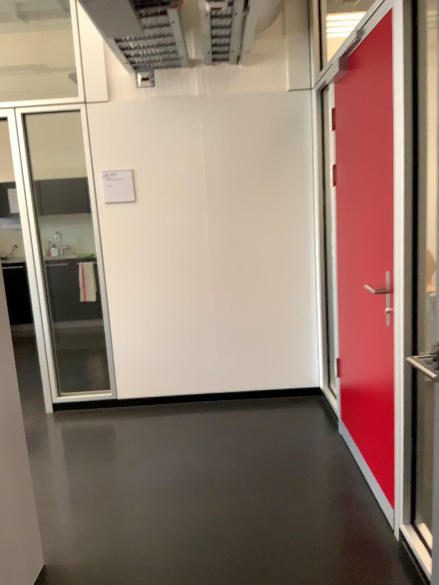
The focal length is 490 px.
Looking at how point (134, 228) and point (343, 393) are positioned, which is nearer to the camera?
point (343, 393)

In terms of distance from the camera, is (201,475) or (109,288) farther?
(109,288)

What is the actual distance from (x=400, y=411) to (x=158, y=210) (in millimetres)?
2112

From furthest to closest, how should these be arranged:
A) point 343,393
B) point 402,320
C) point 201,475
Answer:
point 343,393, point 201,475, point 402,320

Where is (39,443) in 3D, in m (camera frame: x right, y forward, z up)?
(-1.16, 3.14, -0.98)

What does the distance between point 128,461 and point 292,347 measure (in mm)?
1413

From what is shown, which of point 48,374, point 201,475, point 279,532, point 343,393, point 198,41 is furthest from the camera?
point 48,374

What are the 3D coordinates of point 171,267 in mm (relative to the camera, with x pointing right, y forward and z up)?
(-344, 3457, 165)

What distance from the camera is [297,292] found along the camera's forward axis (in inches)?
138

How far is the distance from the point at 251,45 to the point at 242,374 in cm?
225

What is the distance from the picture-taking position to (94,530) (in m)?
2.23

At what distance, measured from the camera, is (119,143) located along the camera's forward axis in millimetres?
3297

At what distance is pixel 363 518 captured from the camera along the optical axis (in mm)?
2195

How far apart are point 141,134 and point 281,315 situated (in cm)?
157

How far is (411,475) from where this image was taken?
1940 millimetres

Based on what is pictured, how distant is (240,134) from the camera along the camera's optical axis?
10.8ft

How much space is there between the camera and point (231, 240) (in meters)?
3.42

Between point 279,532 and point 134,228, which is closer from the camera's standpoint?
point 279,532

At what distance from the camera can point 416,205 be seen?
1784 millimetres

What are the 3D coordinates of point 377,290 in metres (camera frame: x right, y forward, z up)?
(0.68, 2.12, 0.00)

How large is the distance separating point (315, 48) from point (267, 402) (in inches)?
94.8

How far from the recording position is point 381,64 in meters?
1.87

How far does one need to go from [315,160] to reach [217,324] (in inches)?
52.2
